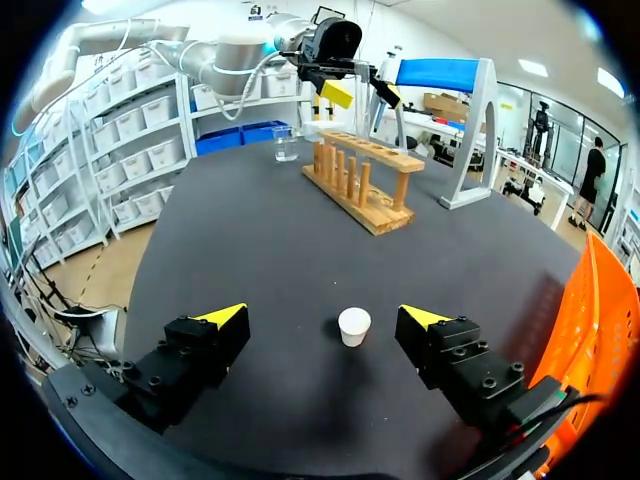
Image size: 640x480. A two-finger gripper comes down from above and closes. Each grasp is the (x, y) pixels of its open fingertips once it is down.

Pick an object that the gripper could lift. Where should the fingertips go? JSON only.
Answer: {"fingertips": [[323, 328], [381, 338]]}

